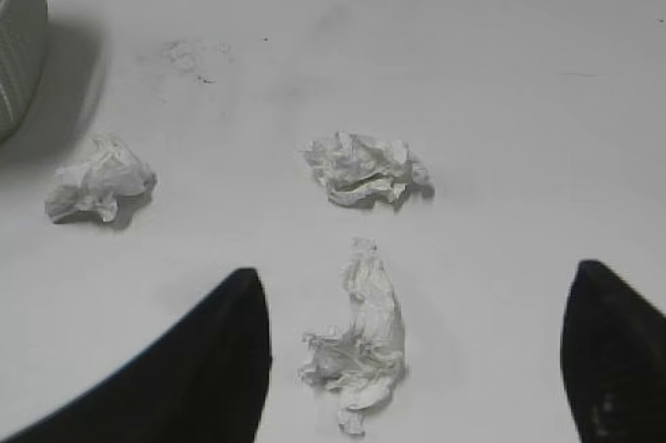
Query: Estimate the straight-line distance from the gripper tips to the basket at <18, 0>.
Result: Around 33.9 centimeters.
